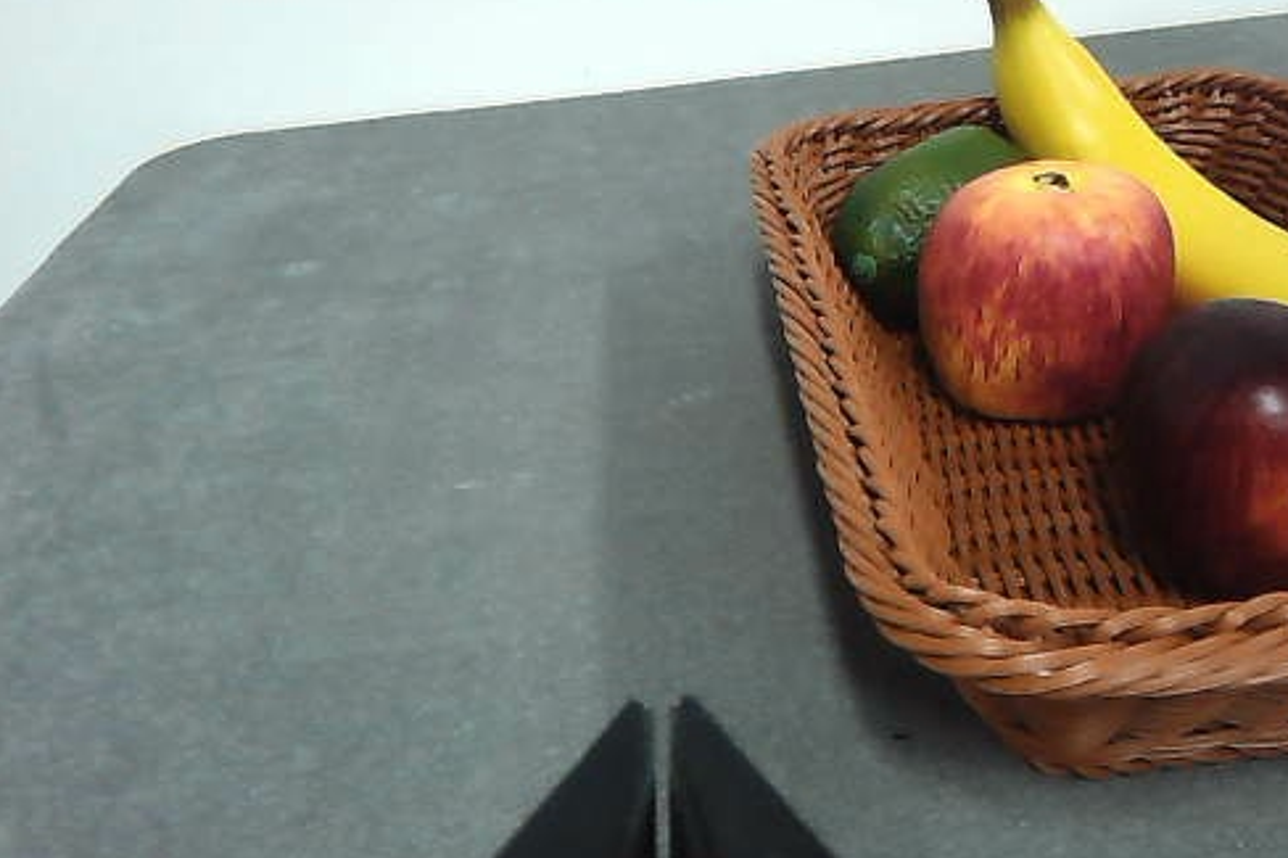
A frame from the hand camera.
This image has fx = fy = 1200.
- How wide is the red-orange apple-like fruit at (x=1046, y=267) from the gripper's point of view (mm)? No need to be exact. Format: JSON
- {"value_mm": 67}
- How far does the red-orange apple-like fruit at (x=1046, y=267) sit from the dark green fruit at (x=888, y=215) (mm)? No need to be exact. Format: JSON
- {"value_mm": 77}
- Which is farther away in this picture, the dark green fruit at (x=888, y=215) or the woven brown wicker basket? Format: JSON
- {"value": "dark green fruit"}
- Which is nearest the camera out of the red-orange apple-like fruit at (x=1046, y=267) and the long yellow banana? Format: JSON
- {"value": "red-orange apple-like fruit"}
